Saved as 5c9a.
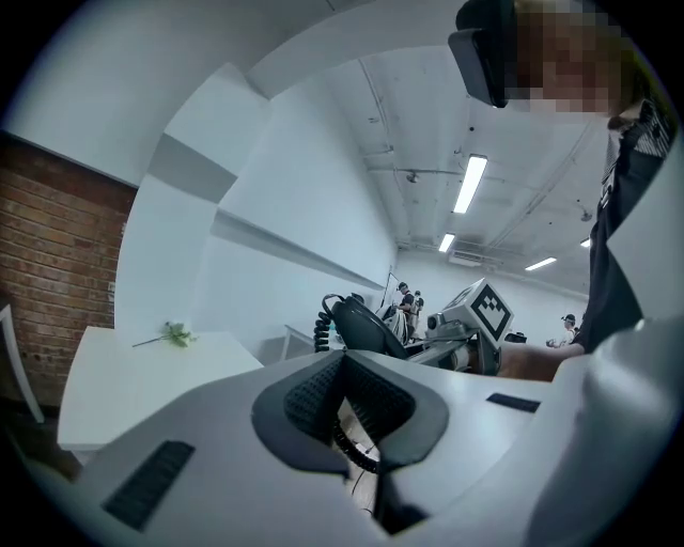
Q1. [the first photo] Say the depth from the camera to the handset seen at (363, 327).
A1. ~6.2 in

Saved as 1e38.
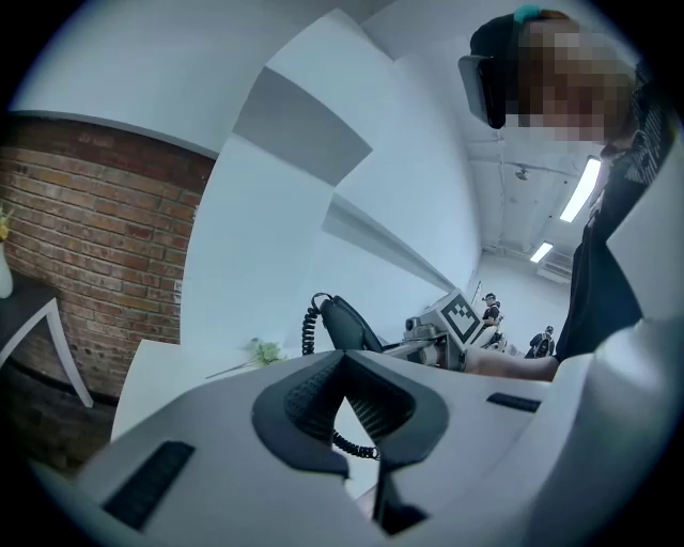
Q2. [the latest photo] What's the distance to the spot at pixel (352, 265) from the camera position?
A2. ~31.8 in

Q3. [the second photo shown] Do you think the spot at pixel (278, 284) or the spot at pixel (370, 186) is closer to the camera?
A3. the spot at pixel (278, 284)

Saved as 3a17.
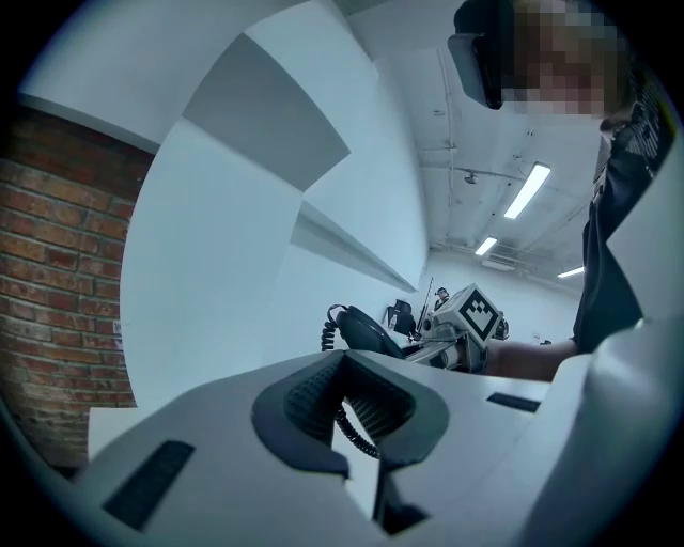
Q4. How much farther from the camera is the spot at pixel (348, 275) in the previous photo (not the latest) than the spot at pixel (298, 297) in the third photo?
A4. 4.7 in

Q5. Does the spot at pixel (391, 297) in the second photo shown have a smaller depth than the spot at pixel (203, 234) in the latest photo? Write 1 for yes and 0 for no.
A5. 0

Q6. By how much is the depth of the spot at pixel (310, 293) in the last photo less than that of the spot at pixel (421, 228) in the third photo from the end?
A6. 94.4 in

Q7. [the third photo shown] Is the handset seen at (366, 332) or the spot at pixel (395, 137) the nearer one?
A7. the handset seen at (366, 332)

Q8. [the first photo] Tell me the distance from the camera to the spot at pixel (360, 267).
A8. ~86.0 in

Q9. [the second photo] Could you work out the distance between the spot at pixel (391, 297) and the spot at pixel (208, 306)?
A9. ~41.1 in

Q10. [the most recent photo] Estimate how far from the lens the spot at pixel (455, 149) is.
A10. ~49.5 in

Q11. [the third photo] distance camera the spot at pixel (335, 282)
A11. ~35.2 in

